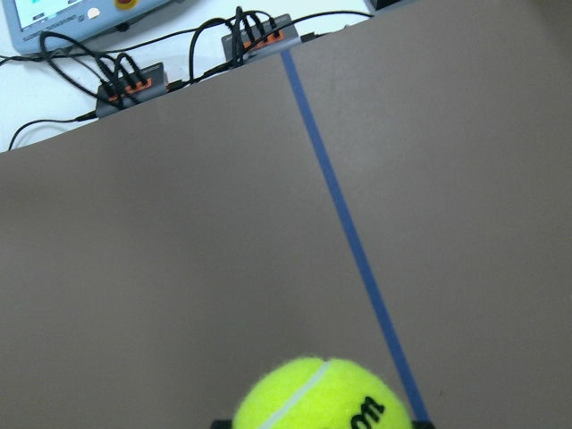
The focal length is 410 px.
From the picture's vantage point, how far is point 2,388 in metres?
0.375

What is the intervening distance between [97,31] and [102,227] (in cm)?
29.9

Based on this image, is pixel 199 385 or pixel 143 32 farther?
pixel 143 32

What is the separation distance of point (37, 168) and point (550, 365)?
49.6 cm

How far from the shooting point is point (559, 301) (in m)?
0.325

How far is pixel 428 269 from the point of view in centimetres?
34.4

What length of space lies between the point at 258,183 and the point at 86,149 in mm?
184

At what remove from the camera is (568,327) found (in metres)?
0.320

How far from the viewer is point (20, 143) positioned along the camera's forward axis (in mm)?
553

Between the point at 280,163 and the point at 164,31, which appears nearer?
the point at 280,163

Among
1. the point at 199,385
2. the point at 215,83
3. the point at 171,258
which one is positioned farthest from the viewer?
the point at 215,83

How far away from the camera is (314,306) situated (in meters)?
0.351

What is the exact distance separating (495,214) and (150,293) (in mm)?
309

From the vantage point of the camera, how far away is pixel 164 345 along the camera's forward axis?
0.362 m

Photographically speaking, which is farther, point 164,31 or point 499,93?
point 164,31

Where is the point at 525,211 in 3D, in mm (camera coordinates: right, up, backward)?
(200, 1, -343)

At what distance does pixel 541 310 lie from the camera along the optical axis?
1.068ft

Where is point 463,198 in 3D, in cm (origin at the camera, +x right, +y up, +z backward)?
(15.2, 1.2, -35.3)

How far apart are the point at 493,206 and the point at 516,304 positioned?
0.082 m

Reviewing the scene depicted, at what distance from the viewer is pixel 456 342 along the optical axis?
0.329 meters

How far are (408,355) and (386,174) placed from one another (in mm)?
153

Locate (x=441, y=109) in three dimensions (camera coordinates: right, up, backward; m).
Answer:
(0.140, 0.094, -0.373)

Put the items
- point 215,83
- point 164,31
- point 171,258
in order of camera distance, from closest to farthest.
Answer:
point 171,258
point 215,83
point 164,31
